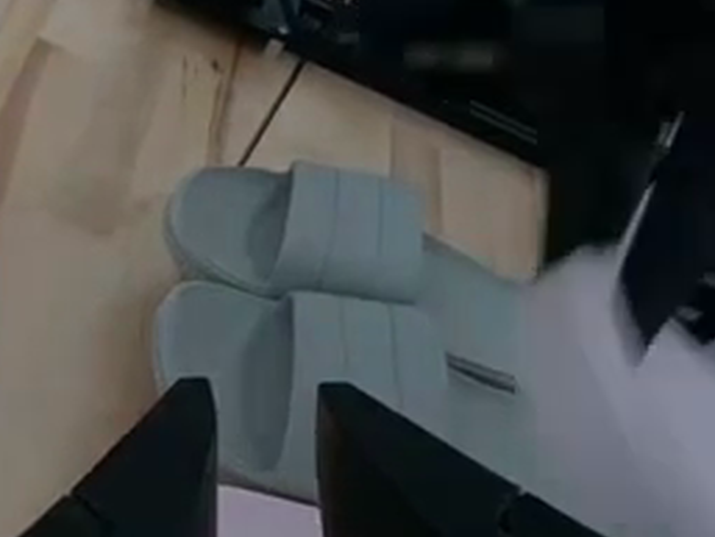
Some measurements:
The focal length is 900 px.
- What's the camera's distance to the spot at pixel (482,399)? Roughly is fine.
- about 49 centimeters
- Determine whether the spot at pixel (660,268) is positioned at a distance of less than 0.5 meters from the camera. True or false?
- true
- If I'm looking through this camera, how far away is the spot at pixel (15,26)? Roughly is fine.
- about 60 centimeters
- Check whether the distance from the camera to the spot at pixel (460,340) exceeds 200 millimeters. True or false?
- true
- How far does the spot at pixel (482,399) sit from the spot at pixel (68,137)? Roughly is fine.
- about 30 centimeters
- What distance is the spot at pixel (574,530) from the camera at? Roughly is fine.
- about 7 centimeters
